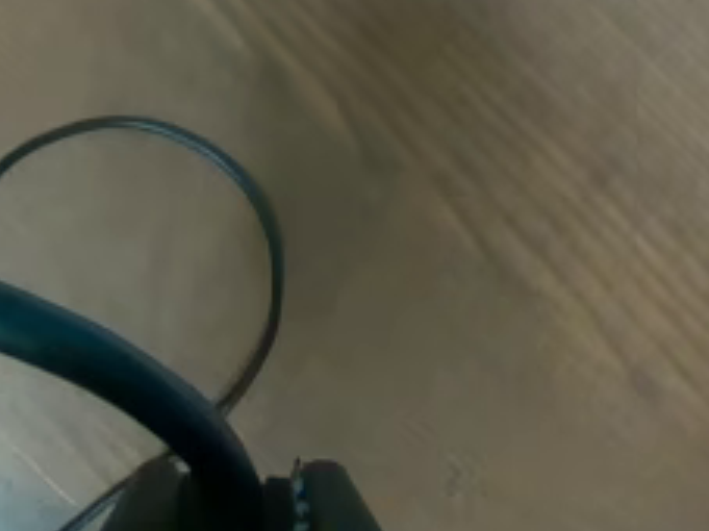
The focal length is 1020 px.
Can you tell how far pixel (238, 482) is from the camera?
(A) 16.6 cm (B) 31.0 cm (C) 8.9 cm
C
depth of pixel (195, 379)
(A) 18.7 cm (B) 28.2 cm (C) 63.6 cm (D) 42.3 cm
D
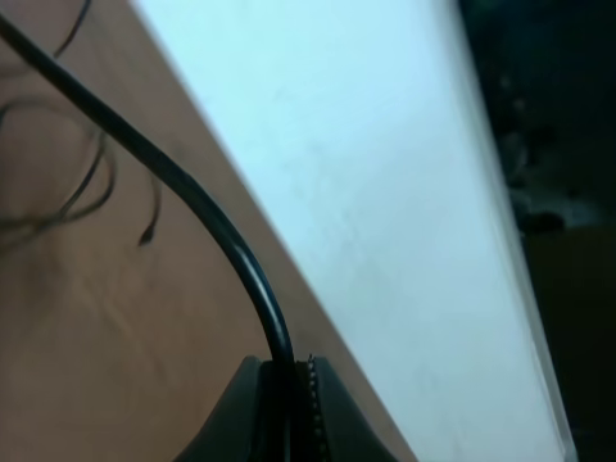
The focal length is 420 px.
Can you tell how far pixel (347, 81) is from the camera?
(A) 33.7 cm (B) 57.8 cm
B
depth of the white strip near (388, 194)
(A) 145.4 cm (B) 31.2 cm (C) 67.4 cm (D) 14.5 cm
C
